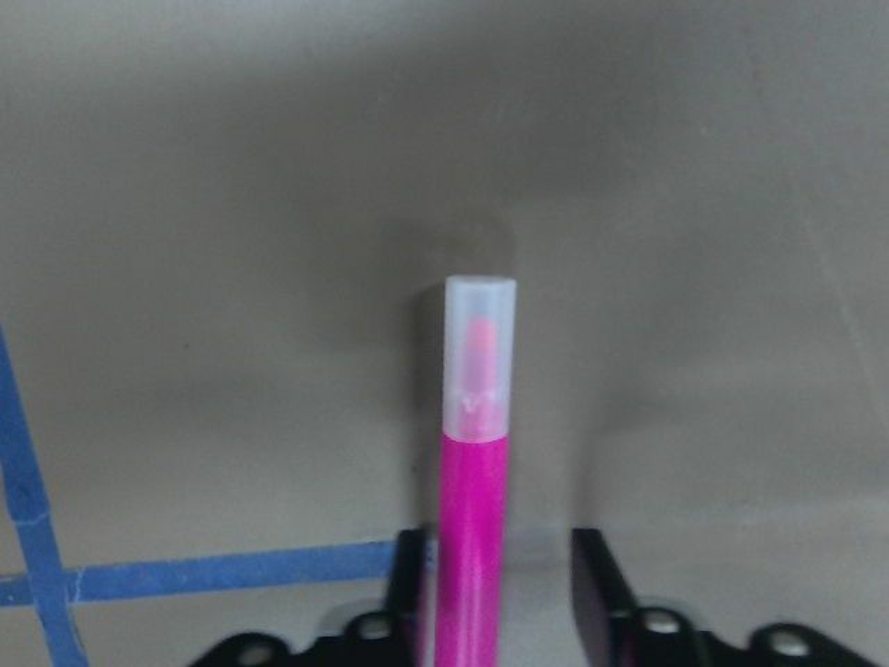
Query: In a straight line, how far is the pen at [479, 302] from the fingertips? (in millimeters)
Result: 67 mm.
